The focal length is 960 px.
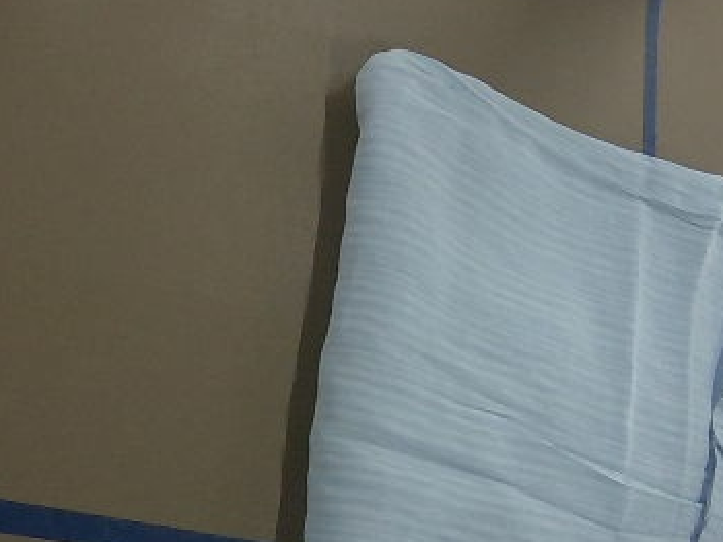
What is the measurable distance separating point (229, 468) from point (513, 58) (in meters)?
0.249

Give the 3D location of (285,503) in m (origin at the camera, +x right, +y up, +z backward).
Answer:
(-0.028, -0.086, -0.354)

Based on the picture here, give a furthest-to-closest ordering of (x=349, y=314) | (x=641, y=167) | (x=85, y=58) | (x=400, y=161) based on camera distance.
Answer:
(x=641, y=167)
(x=400, y=161)
(x=349, y=314)
(x=85, y=58)

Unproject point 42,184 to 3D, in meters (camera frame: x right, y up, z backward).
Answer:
(-0.110, 0.030, -0.326)

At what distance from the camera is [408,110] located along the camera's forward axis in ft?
1.388

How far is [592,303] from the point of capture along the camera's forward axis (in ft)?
1.514

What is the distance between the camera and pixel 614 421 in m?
0.450

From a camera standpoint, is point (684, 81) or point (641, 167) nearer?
point (641, 167)

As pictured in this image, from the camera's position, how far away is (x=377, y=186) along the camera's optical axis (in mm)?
405

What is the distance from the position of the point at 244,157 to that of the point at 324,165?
0.037m

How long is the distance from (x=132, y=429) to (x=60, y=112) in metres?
0.115

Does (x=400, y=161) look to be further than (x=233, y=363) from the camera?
Yes

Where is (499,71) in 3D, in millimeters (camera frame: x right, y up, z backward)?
(67, 97, -465)

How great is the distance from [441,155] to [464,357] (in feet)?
0.296

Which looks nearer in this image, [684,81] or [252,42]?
[252,42]

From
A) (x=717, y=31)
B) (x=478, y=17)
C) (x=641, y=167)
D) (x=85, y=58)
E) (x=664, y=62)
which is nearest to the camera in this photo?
(x=85, y=58)

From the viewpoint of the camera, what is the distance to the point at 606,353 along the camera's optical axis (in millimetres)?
459

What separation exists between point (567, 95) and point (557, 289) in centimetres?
10.4

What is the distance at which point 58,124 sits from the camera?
333mm

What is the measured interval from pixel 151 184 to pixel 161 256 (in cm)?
2.7

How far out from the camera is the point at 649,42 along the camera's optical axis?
534 millimetres

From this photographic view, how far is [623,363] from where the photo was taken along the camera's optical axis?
46.3cm

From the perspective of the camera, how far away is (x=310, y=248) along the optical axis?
38.3cm
